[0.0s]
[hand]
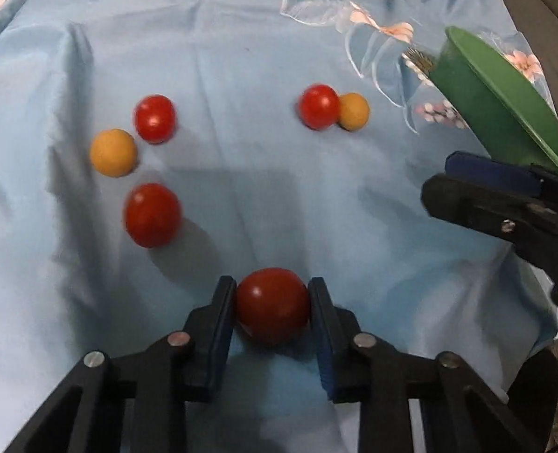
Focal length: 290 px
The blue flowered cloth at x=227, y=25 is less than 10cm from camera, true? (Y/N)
N
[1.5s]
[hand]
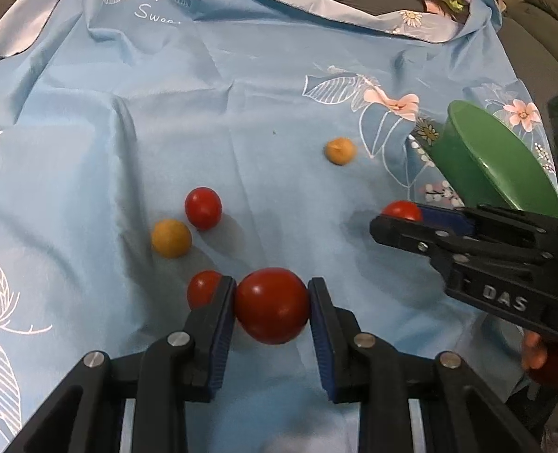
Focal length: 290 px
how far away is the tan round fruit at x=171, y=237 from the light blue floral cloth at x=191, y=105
13.7cm
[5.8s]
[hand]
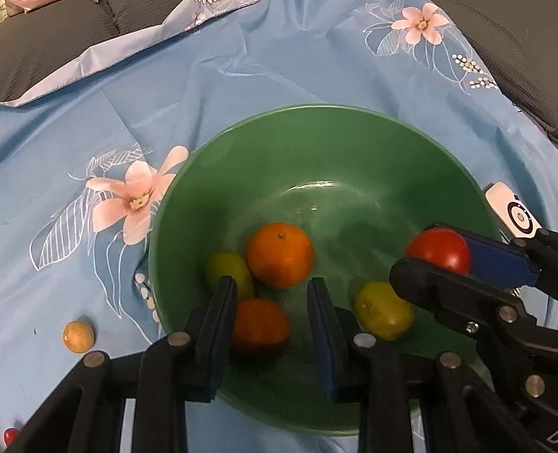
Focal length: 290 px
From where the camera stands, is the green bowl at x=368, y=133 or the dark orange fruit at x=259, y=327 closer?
The dark orange fruit
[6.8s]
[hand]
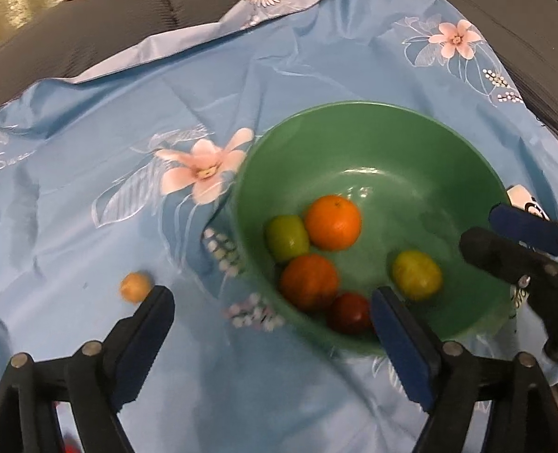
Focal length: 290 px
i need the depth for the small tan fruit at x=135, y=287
20.6cm
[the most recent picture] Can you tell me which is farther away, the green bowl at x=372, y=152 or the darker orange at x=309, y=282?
The green bowl
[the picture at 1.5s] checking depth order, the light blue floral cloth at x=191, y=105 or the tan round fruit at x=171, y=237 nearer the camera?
The tan round fruit
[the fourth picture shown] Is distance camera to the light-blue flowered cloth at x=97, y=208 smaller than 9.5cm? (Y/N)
N
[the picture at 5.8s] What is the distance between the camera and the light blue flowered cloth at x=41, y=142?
29.6cm
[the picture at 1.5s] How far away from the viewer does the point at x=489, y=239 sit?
14.9cm
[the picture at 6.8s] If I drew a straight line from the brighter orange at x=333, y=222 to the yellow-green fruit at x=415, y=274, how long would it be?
7.4cm
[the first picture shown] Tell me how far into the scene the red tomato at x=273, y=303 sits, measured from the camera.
10.3cm
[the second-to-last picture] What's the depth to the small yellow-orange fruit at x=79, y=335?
16.4cm
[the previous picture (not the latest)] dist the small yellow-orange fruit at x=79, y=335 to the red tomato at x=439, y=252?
23.2cm
